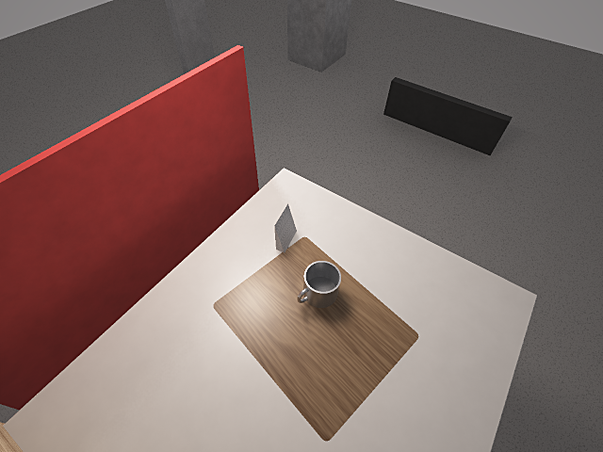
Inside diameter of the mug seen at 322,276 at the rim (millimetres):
84 mm
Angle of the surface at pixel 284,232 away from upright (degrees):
14°
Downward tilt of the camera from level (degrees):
52°
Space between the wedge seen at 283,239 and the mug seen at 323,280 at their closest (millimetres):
113 mm
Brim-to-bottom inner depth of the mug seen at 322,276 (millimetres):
74 mm
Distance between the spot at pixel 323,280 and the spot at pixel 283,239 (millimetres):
161 mm
